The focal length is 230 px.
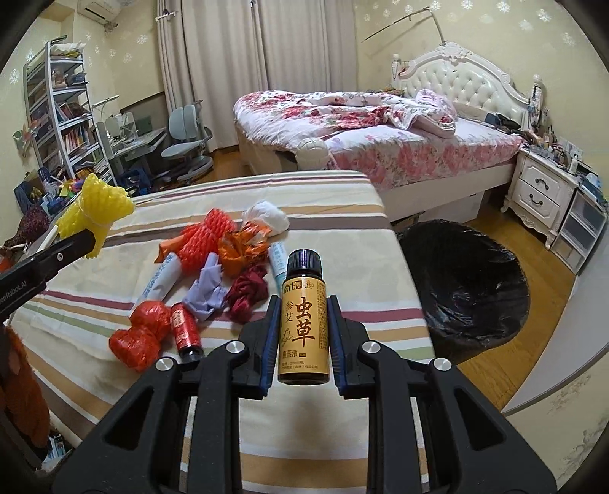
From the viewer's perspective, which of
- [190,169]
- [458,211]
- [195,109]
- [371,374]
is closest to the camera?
[371,374]

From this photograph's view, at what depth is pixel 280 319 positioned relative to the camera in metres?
0.110

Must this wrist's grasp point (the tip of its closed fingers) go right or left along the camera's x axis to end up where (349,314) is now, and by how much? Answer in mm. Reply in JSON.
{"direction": "right", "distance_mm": 39}

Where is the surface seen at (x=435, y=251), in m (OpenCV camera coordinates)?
(0.266, 0.012, 0.424)

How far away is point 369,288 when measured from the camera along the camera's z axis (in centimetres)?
22.5

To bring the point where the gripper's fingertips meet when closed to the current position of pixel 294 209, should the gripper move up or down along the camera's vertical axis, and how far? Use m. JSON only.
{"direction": "up", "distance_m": 0.090}

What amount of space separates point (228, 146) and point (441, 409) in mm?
3119

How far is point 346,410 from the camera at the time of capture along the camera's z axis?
0.139 metres

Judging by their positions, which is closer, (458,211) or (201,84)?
(458,211)

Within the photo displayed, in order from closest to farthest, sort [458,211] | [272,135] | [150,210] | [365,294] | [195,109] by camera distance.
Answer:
[365,294] < [150,210] < [272,135] < [458,211] < [195,109]

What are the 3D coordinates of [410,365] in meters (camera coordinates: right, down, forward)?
(0.038, 0.044, 0.071)

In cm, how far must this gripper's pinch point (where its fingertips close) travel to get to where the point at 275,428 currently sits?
9.9

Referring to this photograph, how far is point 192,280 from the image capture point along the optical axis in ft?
0.814

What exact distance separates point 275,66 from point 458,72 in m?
2.067

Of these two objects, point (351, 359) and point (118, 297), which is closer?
point (351, 359)

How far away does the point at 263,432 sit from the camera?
128mm

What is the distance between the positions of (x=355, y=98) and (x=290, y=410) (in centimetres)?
135.0

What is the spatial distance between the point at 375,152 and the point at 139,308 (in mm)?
756

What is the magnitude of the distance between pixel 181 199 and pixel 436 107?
3.514ft

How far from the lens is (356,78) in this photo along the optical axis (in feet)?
8.657

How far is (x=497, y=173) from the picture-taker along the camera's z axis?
1.086m

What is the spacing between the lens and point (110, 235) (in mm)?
353

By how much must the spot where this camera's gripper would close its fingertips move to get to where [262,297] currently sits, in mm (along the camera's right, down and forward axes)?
(-42, 14, 92)

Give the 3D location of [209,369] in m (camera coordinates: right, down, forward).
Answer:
(-0.031, 0.041, 0.065)

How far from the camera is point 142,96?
1.860 meters

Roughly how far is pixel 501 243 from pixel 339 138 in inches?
49.97

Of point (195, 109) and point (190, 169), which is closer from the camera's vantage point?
point (195, 109)
